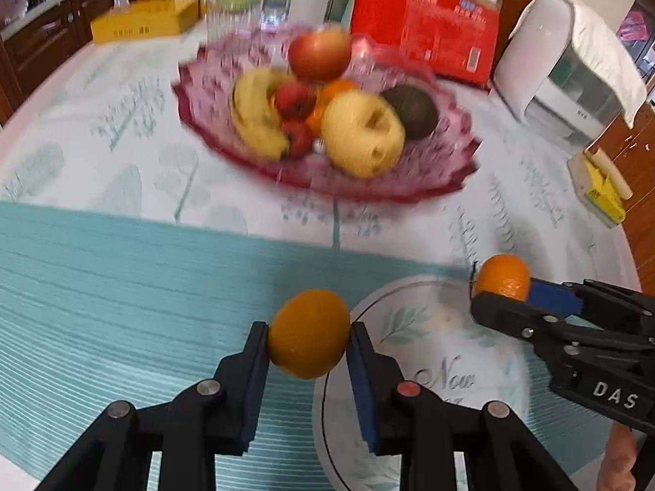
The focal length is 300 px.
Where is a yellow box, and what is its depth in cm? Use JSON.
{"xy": [164, 15], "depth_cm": 33.0}
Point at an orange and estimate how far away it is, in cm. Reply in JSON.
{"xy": [309, 331], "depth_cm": 10.5}
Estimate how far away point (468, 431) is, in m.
0.06
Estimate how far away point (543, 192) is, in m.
0.34
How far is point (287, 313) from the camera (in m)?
0.11
